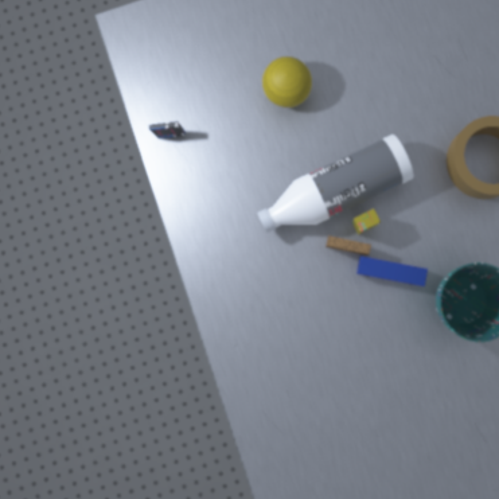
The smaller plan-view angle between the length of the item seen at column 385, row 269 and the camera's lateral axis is 11 deg.
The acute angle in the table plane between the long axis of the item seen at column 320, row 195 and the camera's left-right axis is 25 deg.
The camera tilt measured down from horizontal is 84 deg.
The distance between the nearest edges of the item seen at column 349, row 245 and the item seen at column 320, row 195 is 2 cm.
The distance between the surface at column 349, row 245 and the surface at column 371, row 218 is 5 cm.
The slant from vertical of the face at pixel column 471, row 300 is 90 deg.
